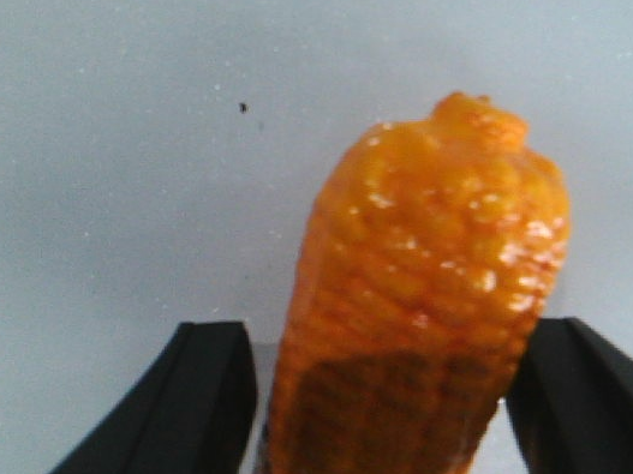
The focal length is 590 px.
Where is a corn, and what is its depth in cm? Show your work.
Pixel: (433, 252)
Edges: (296, 285), (528, 335)
Apparent size = √((528 − 296)² + (335 − 285)²) = 237 px
True size ≈ 3.9 cm
Depth = focal length × true size / apparent size = 590 × 3.9 / 237 = 9.7 cm
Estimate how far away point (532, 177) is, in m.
0.092
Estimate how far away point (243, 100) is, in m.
0.129
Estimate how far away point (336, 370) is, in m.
0.095
